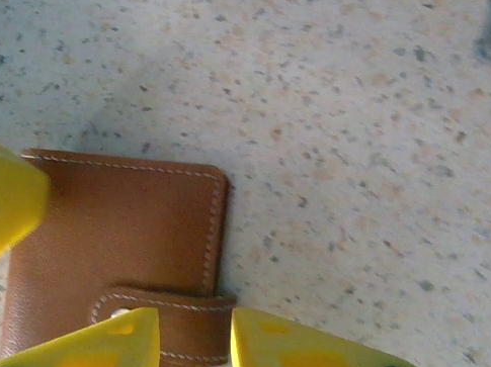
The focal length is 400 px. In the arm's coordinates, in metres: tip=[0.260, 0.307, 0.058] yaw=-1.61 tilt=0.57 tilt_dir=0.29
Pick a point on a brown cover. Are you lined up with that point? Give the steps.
Brown cover: pixel (128, 239)
Going straight down, the gripper lands at: (216, 296)
Gap right in the picture ≈ -0.029 m
Gap up in the picture ≈ 0.018 m
Picture right, in the arm's axes = (cos(yaw), sin(yaw)) = (cos(-1.61), sin(-1.61)) = (-0.039, -0.999)
Picture up, in the arm's axes = (-sin(yaw), cos(yaw)) = (0.999, -0.039)
Move = gap right × picture right + gap up × picture up = -0.029 × (-0.039, -0.999) + 0.018 × (0.999, -0.039) = (0.019, 0.028) m
Target = tip + move = (0.260, 0.307) + (0.019, 0.028) = (0.279, 0.335) m
Length of the move = √(0.019² + 0.028²) = 0.034 m
Lined up (within 0.02 m)? 0.034 ≥ 0.02, so no
